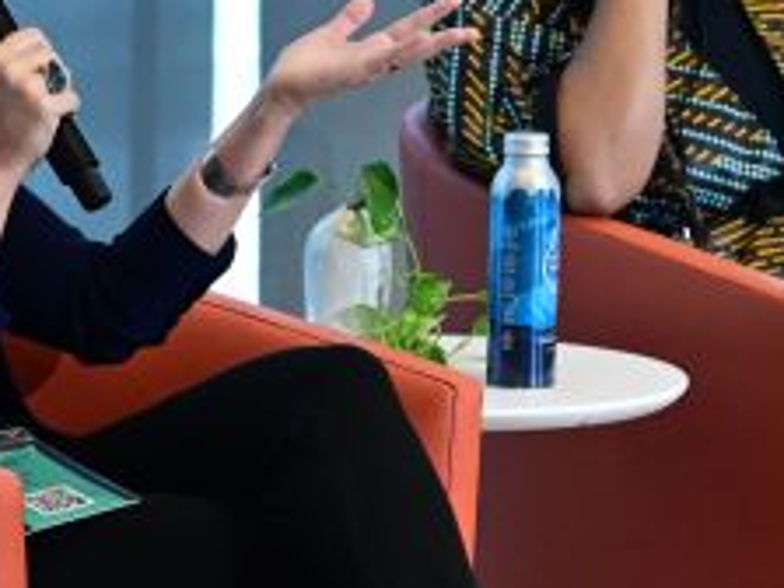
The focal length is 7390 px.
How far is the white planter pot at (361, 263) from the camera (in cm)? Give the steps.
Edge pixels: (352, 209), (352, 334)
Physical span ≈ 11.9 cm
Apparent span = 334 - 209 = 125 px
Distance from the camera = focal length · physical span / apparent span = 7390 · 11.9 / 125 = 703.5 cm
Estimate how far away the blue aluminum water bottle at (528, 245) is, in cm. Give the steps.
Edge pixels: (526, 131), (522, 389)
Physical span ≈ 23.3 cm
Apparent span = √((526 - 522)² + (389 - 131)²) = 258 px
Distance from the camera = focal length · physical span / apparent span = 7390 · 23.3 / 258 = 667.4 cm
